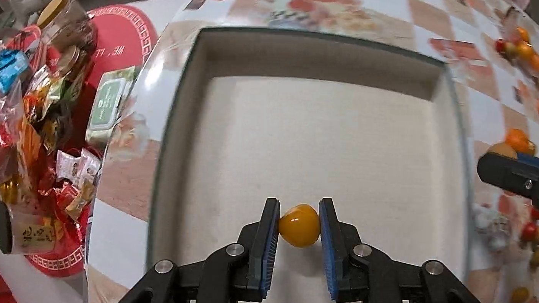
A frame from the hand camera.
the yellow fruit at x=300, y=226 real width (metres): 0.022
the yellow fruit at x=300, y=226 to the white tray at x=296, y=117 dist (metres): 0.085
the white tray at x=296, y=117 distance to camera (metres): 0.174
